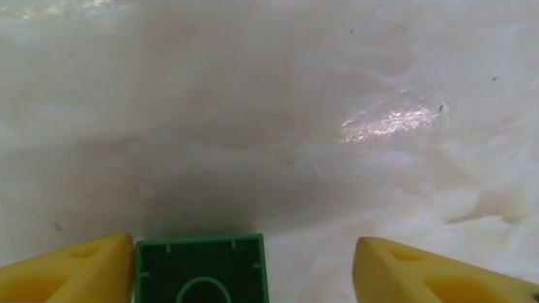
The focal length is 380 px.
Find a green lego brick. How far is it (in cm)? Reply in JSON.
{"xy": [202, 287], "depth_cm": 9.2}
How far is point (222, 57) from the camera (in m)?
0.090
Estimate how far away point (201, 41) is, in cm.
8.9
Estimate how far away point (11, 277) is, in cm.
7.0
